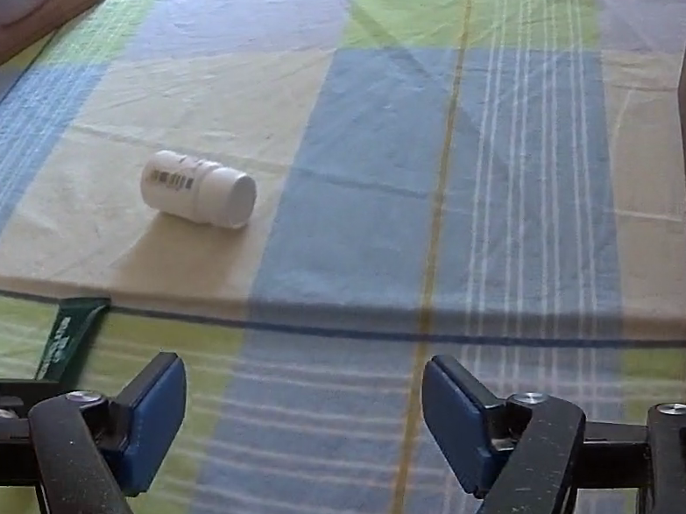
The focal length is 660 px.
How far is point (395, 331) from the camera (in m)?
0.237
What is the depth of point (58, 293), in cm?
28.1
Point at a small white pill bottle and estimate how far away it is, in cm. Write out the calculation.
Position in the image: (189, 187)
Edges: (142, 172), (254, 208)
Size in the image = √((254 - 142)² + (208 - 172)²) = 118 px
Physical size ≈ 5.2 cm
Distance from the camera = focal length × physical size / size in the image = 660 × 5.2 / 118 = 29.1 cm
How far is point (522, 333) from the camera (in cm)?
22.5
